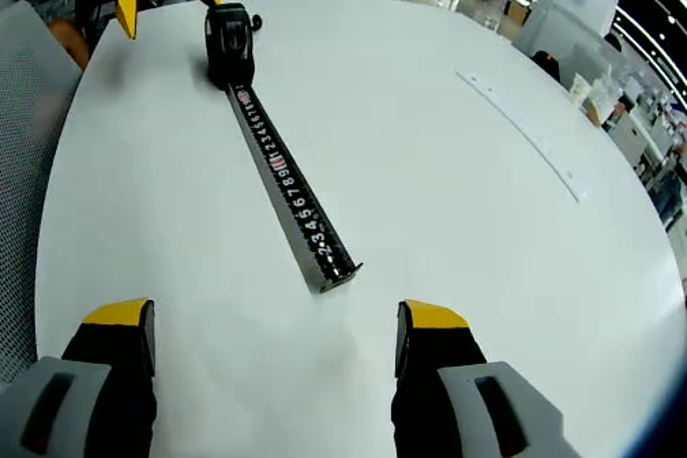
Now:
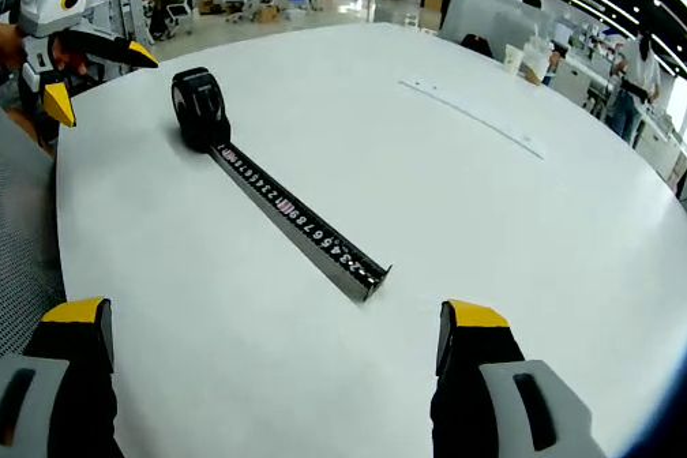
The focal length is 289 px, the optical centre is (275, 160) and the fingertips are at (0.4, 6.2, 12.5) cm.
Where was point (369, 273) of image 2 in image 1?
[337, 264]
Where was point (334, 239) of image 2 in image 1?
[314, 212]
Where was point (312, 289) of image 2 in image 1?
[275, 262]
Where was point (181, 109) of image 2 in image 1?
[210, 42]
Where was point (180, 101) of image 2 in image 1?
[210, 33]
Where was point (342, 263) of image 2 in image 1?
[312, 242]
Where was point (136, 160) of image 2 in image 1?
[156, 82]
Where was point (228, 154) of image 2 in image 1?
[243, 96]
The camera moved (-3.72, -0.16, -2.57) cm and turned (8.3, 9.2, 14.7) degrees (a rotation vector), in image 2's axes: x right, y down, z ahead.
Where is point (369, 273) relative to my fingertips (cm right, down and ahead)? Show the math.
Match in image 1: (337, 264)
Lens distortion: too large to triangulate
Estimated depth ≈ 18.6 cm
Right of the camera ≈ 6.7 cm
Down from the camera ≈ 8.0 cm
From the fingertips = (right, down, depth) - fingertips = (6.7, 8.0, 18.6) - (0.4, 6.2, 12.5) = (6.3, 1.8, 6.1) cm
Between the fingers? no
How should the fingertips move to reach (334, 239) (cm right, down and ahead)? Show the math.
Match in image 1: (314, 212)
Lens distortion: small
Without the rotation = (314, 212) rotated by (-8.3, -9.2, -14.7) degrees = (286, 249)
Shift in x = 286 - 334 = -48 px
Pixels from centre = 286 - 275 = 11 px
Depth = (focal length × move right - pixels from centre × move ahead) / shift = (289 × (-3.72) - 11 × (-2.57)) / (-48) = (-1075.08 - (-28.27)) / (-48) = -1046.81 / (-48) = 21.8 cm
Right of the camera ≈ 4.6 cm
Down from the camera ≈ 6.2 cm
From the fingertips = (right, down, depth) - fingertips = (4.6, 6.2, 21.8) - (0.4, 6.2, 12.5) = (4.2, 0.0, 9.3) cm
Between the fingers? no
